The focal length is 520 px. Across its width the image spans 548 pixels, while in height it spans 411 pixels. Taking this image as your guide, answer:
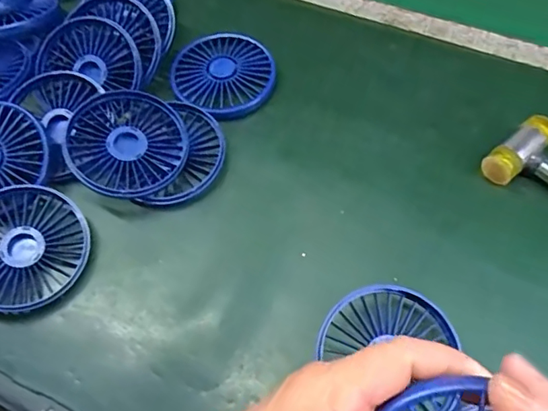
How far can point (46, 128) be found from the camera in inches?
15.83

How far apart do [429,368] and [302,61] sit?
0.32 m

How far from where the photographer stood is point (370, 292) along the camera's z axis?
32.2cm

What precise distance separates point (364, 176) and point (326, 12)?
0.19 m

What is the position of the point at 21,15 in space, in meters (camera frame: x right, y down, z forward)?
(-0.221, -0.166, 0.453)

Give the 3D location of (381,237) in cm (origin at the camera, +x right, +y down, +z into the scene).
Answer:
(7.7, 2.3, 36.9)

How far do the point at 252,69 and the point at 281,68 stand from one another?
0.03 m

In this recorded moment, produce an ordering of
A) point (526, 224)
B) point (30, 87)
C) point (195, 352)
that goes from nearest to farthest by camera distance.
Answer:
point (195, 352)
point (526, 224)
point (30, 87)

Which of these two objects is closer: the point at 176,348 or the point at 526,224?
the point at 176,348

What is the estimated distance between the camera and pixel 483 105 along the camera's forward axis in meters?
0.42

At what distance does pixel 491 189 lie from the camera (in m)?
0.38

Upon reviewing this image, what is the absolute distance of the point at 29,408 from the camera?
12.49 inches

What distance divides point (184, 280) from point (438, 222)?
0.19 m

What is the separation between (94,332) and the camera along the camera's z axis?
339mm

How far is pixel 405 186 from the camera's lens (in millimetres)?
389

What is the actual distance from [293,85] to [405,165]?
0.393ft

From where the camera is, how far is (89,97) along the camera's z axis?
0.40m

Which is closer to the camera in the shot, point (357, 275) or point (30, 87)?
point (357, 275)

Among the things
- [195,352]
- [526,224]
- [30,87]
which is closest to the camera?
[195,352]

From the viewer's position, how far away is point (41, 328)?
342 millimetres

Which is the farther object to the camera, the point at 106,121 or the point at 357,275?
the point at 106,121

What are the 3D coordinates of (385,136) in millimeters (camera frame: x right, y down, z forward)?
(88, -55, 410)

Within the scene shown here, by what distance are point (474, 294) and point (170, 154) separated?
0.24m
